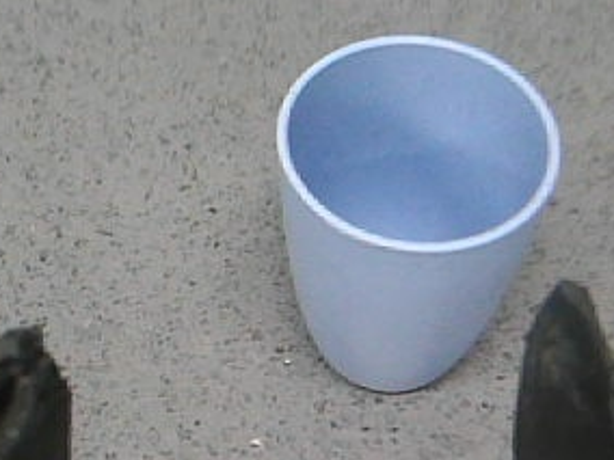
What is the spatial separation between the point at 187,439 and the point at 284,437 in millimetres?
32

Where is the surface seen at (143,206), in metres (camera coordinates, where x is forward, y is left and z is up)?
(0.408, 0.063, 0.009)

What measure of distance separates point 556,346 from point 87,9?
401 mm

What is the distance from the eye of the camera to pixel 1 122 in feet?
1.418

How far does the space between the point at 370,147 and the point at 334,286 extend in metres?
0.064

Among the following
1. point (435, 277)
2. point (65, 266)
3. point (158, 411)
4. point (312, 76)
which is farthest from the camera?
point (65, 266)

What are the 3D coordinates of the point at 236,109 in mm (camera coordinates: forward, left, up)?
(439, 29, 50)

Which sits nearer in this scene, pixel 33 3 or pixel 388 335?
pixel 388 335

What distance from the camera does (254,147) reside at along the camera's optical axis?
0.426 metres

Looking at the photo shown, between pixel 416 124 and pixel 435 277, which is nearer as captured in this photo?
pixel 435 277

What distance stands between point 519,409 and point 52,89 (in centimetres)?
36.2

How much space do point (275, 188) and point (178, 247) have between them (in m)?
0.046

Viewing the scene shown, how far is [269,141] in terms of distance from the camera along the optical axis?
429 millimetres

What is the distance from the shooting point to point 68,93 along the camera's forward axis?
1.450 ft

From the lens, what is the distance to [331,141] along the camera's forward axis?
0.333m

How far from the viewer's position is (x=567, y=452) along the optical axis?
10.2 centimetres

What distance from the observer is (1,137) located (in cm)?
42.8

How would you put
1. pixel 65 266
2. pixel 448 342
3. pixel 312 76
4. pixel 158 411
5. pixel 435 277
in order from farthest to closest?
pixel 65 266
pixel 158 411
pixel 448 342
pixel 312 76
pixel 435 277

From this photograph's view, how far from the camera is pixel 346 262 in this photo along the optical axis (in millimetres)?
286

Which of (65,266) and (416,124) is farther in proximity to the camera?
(65,266)

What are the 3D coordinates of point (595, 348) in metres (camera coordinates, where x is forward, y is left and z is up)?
(0.103, -0.028, -0.011)

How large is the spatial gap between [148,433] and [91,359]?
0.035m

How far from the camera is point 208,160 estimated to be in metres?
0.422
